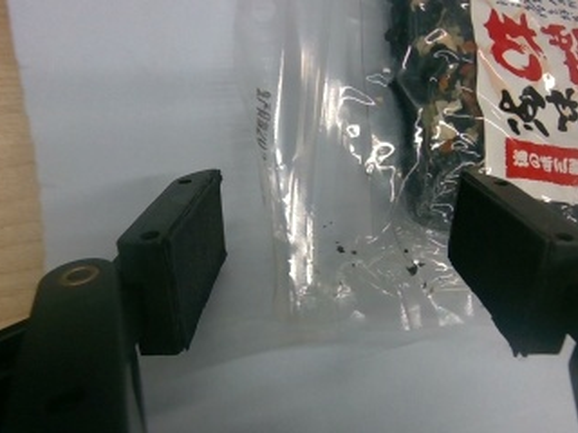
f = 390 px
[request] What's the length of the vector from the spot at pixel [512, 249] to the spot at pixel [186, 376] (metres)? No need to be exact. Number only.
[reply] 0.08
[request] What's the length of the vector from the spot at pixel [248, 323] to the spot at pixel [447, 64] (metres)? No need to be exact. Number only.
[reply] 0.10
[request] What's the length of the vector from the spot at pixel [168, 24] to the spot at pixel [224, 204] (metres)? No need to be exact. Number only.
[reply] 0.06
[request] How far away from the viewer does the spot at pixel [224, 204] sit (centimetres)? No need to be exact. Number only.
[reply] 11
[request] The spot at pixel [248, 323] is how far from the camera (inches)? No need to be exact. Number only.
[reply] 4
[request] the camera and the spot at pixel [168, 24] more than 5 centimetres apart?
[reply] Yes
